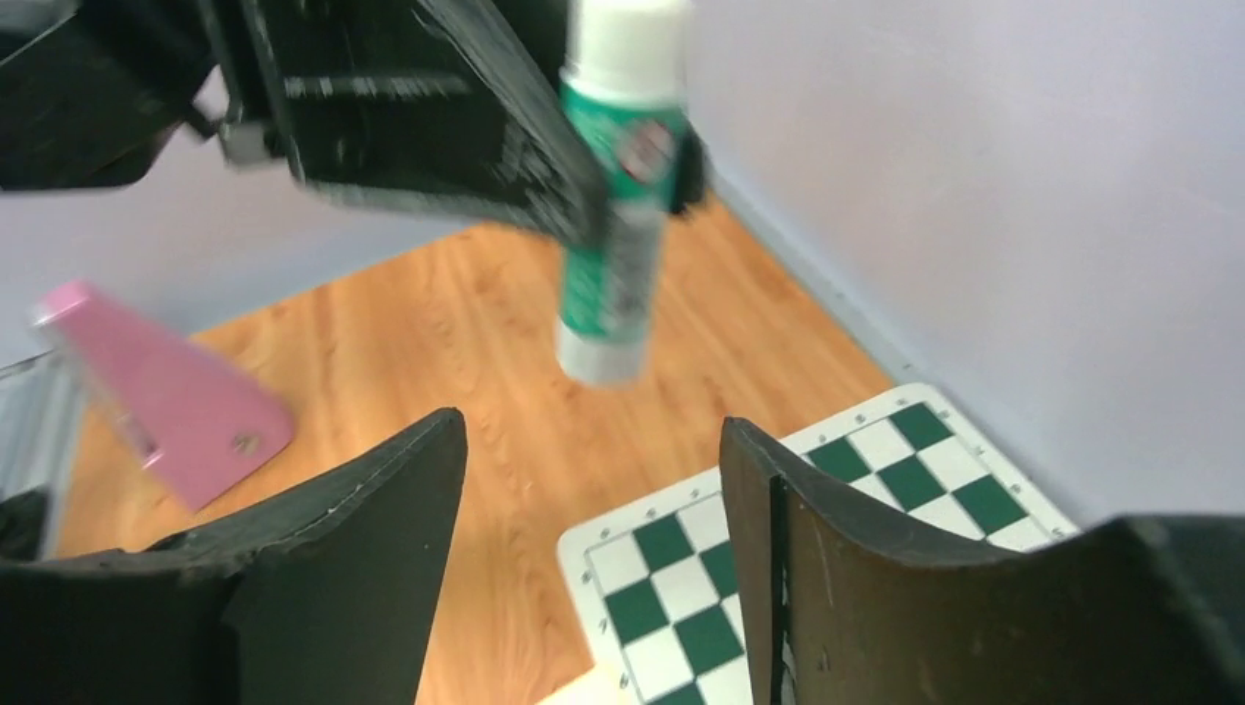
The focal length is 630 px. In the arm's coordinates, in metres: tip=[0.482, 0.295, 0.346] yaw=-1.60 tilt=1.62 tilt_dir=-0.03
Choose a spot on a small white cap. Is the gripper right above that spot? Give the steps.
Small white cap: pixel (629, 33)
Spot straight below the gripper: (591, 425)
Gap right in the picture: about 0.018 m
Gap up in the picture: about 0.007 m
Picture right, in the arm's axes = (cos(yaw), sin(yaw)) = (cos(-1.60), sin(-1.60)) = (-0.029, -1.000)
Picture up, in the arm's axes = (-sin(yaw), cos(yaw)) = (1.000, -0.029)
Move = gap right * picture right + gap up * picture up = 0.018 * (-0.029, -1.000) + 0.007 * (1.000, -0.029) = (0.006, -0.018) m
Goal = tip + move = (0.482, 0.295) + (0.006, -0.018) = (0.488, 0.277) m
Distance to move = sqrt(0.006^2 + (-0.018)^2) = 0.019 m
Lined up (within 0.02 m)? 0.019 < 0.02, so yes
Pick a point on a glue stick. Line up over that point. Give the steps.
Glue stick: pixel (624, 94)
Spot straight below the gripper: (591, 425)
Gap right in the picture: about 0.016 m
Gap up in the picture: about 0.004 m
Picture right, in the arm's axes = (cos(yaw), sin(yaw)) = (cos(-1.60), sin(-1.60)) = (-0.029, -1.000)
Picture up, in the arm's axes = (-sin(yaw), cos(yaw)) = (1.000, -0.029)
Move = gap right * picture right + gap up * picture up = 0.016 * (-0.029, -1.000) + 0.004 * (1.000, -0.029) = (0.004, -0.016) m
Goal = tip + move = (0.482, 0.295) + (0.004, -0.016) = (0.486, 0.279) m
Distance to move = sqrt(0.004^2 + (-0.016)^2) = 0.016 m
Lined up already (within 0.02 m)? 0.016 < 0.02, so yes
